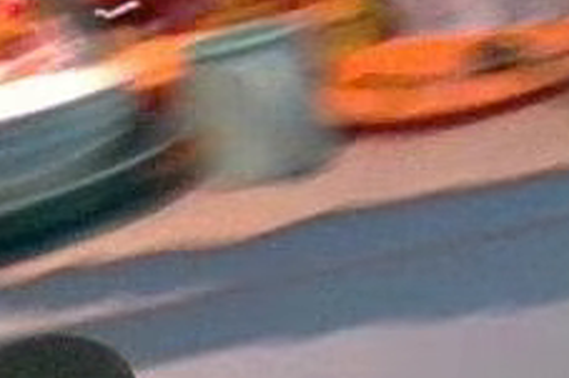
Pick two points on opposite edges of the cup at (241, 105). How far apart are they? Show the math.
Actual size ≈ 7.5 cm
Opposite edges: (187, 116), (317, 91)
Size in the image = √((317 − 187)² + (116 − 91)²) = 132 px
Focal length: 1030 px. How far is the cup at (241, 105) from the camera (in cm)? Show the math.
Depth = focal length × actual size ÷ size in the image = 1030 × 7.5 ÷ 132 = 58.5 cm
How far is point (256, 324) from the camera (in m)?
0.56
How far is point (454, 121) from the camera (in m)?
0.60
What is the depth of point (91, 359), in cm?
9.4
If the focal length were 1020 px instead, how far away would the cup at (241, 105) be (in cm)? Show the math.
Depth = focal length × actual size ÷ size in the image = 1020 × 7.5 ÷ 132 = 58.0 cm
